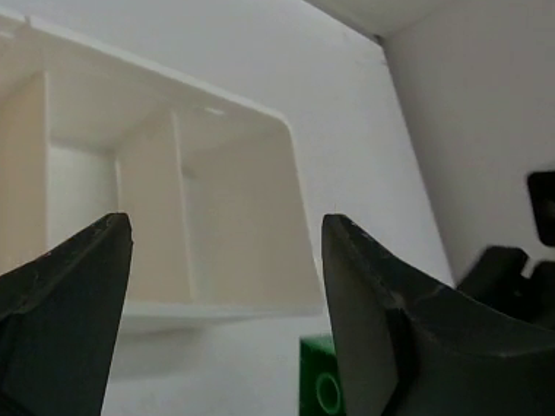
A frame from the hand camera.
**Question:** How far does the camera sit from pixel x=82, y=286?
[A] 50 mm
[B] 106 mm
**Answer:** B

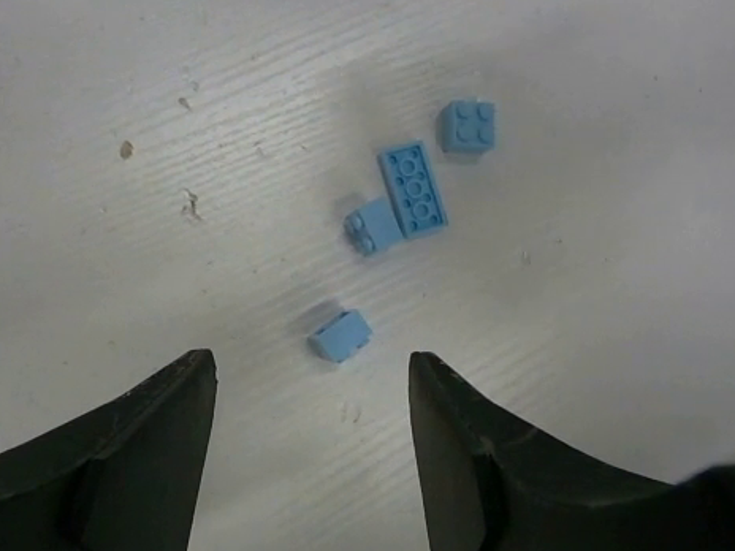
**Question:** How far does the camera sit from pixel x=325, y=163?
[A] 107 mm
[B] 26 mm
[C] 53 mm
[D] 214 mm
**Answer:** D

